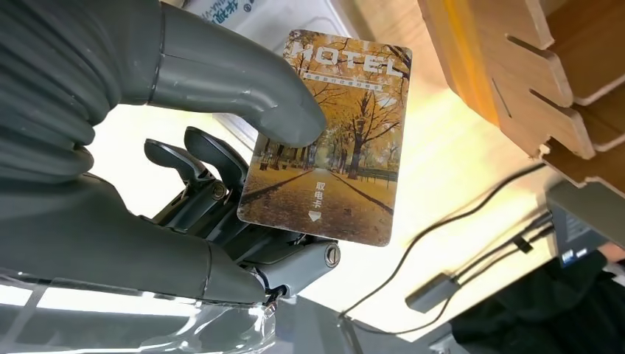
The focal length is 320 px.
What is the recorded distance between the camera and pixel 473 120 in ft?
1.034

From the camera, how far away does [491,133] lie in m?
0.328
